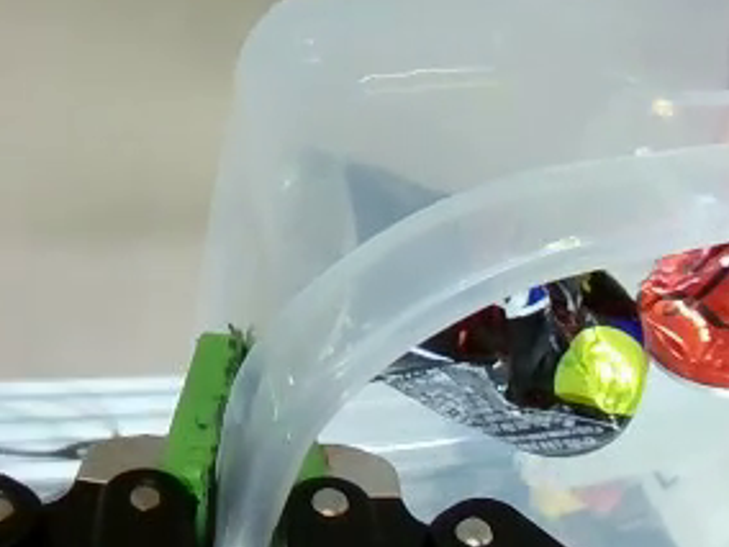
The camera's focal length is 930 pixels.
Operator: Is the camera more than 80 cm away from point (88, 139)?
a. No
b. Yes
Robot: a. No
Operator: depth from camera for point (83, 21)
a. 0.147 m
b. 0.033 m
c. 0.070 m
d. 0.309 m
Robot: d. 0.309 m
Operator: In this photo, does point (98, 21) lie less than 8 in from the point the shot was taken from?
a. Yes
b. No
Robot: b. No
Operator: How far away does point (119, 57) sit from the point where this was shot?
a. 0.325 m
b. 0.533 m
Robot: a. 0.325 m
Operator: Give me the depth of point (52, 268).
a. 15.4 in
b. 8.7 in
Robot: a. 15.4 in
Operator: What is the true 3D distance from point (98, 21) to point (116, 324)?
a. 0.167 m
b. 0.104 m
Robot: a. 0.167 m
